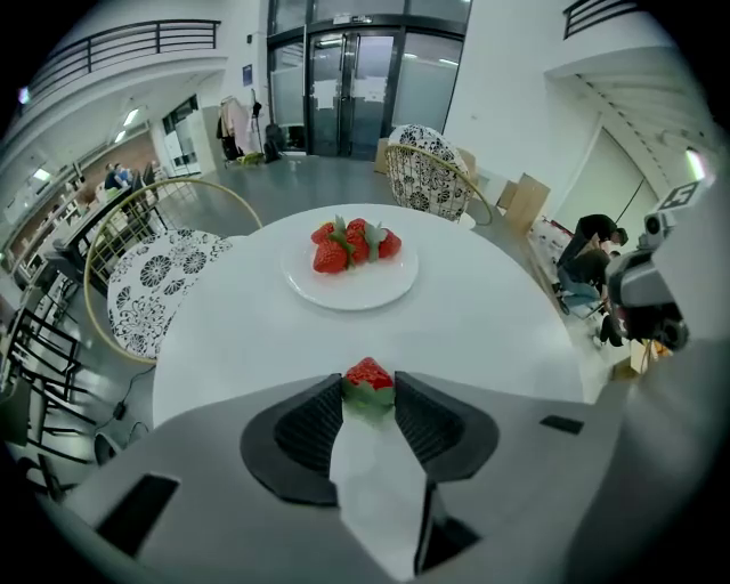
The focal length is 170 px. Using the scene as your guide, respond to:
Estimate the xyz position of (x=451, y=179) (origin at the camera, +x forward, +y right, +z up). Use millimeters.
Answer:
(455, 264, 349)

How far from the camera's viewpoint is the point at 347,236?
0.17 m

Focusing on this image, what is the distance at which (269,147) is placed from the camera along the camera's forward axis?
2.58 meters

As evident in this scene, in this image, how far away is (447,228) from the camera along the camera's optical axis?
0.27 meters

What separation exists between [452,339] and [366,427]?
10.5 cm

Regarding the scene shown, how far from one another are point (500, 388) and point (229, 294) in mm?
273

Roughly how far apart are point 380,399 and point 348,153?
3.92 meters

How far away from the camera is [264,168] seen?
2552mm

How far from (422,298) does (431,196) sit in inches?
21.58

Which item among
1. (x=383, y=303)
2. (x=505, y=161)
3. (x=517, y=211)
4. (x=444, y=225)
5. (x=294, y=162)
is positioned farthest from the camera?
(x=294, y=162)

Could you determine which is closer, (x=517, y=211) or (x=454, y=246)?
(x=454, y=246)

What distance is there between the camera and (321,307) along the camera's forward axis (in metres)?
0.16

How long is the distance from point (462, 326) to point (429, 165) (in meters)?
0.55

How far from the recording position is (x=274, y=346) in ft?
0.43

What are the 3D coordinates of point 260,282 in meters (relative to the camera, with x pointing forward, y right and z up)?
(0.168, -0.113, 0.009)

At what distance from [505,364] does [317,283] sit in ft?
0.67

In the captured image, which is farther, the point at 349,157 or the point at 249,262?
the point at 349,157

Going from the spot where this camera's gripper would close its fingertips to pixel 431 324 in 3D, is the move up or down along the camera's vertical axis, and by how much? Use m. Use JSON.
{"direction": "up", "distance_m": 0.021}

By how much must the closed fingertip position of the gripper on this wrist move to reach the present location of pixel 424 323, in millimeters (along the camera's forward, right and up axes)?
(47, 47, 23)

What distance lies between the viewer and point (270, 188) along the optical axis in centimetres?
206.4

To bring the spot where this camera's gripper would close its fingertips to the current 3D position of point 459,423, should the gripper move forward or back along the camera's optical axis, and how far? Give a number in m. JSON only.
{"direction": "back", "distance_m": 0.061}

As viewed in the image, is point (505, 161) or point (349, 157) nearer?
point (505, 161)

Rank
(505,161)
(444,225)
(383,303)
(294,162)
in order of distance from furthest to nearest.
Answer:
(294,162)
(505,161)
(444,225)
(383,303)

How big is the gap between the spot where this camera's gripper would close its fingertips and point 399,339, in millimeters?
42

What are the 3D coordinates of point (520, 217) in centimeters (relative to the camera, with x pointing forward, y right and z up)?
(230.6, 271.1, 129.8)

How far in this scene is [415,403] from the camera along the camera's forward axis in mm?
76

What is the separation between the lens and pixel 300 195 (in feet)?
6.46
